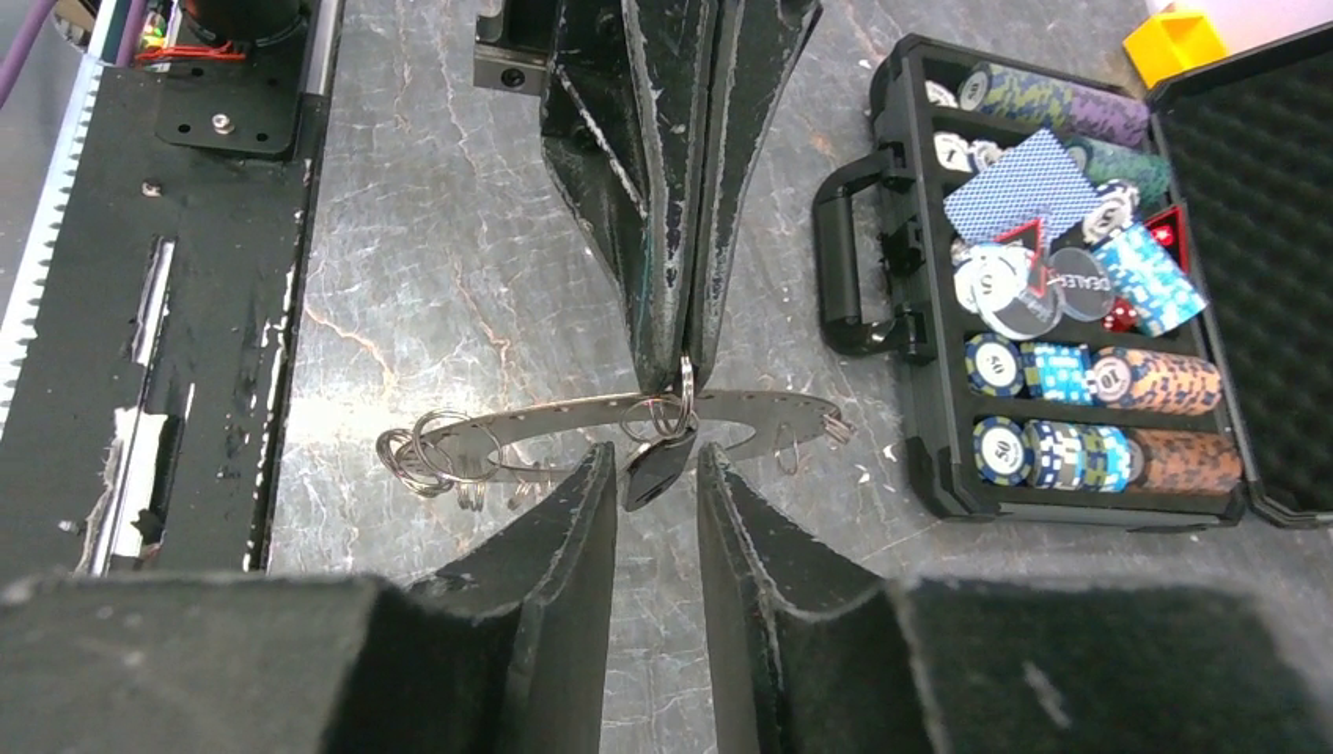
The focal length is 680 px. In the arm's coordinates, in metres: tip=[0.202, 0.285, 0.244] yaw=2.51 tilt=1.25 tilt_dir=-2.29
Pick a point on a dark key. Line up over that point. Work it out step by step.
Dark key: pixel (668, 451)
Spot straight below the gripper: (655, 455)
Gap right in the image ≈ 0.002 m
Gap up in the image ≈ 0.000 m
Image right, in the arm's axes = (cos(yaw), sin(yaw)) = (cos(2.51), sin(2.51)) = (-0.807, 0.590)
Image up, in the arm's axes = (-sin(yaw), cos(yaw)) = (-0.590, -0.807)
Move = gap right × image right + gap up × image up = 0.002 × (-0.807, 0.590) + 0.000 × (-0.590, -0.807) = (-0.002, 0.001) m
Target = tip + move = (0.202, 0.285) + (-0.002, 0.001) = (0.200, 0.286) m
Length of the move = √((-0.002)² + 0.001²) = 0.002 m
Lined up to begin with (within 0.02 m)? 0.002 < 0.02, so yes
